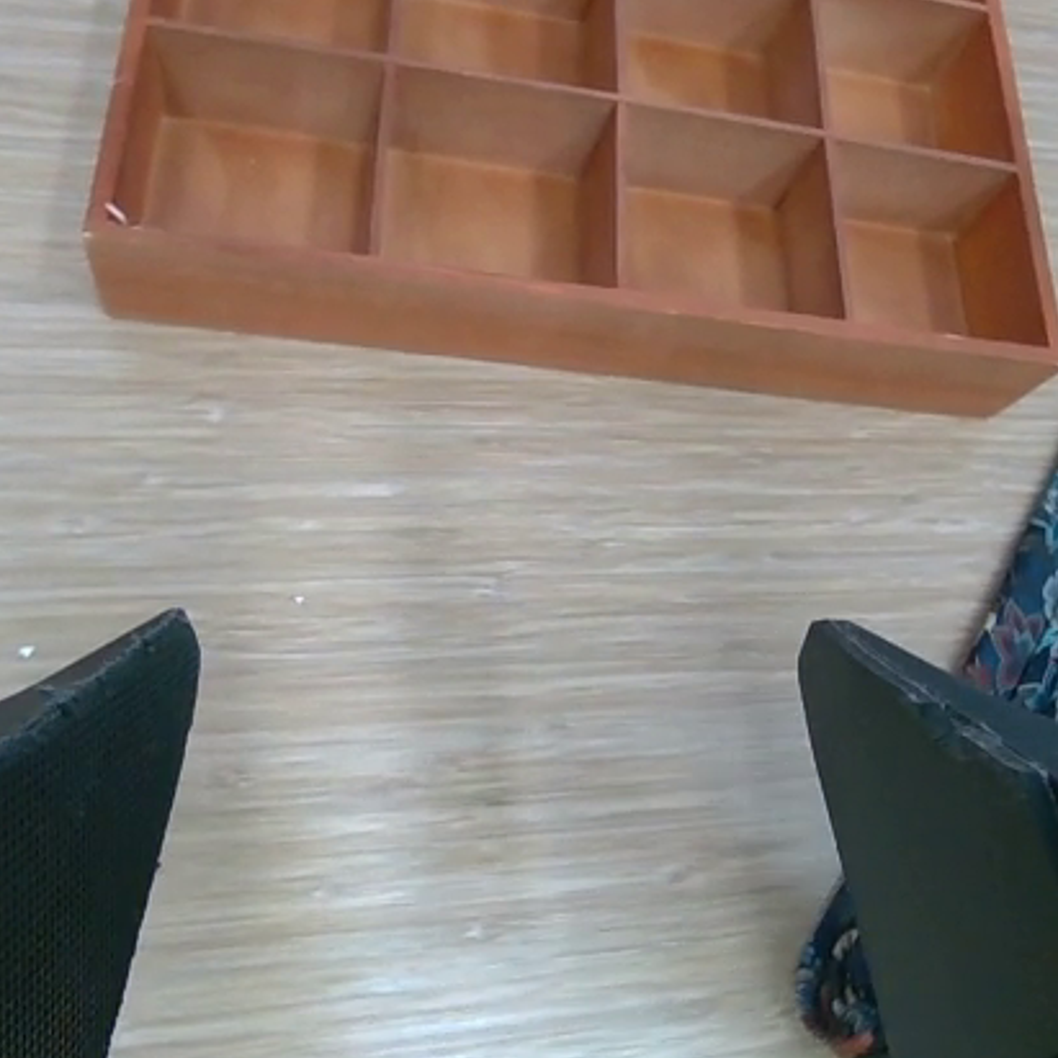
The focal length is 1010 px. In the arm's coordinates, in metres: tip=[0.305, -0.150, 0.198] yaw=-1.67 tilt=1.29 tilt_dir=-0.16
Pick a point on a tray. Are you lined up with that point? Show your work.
Tray: pixel (701, 145)
Where the gripper would land if lowered vertically: (389, 810)
Gap right in the image ~ 0.104 m
Gap up in the image ~ 0.246 m
Image right, in the arm's axes = (cos(yaw), sin(yaw)) = (cos(-1.67), sin(-1.67)) = (-0.099, -0.995)
Image up, in the arm's axes = (-sin(yaw), cos(yaw)) = (0.995, -0.099)
Move = gap right * image right + gap up * image up = 0.104 * (-0.099, -0.995) + 0.246 * (0.995, -0.099) = (0.234, -0.128) m
Goal = tip + move = (0.305, -0.150) + (0.234, -0.128) = (0.539, -0.278) m
Distance to move = sqrt(0.234**2 + (-0.128)**2) = 0.267 m
Lined up (within 0.02 m)? 0.267 >= 0.02, so no
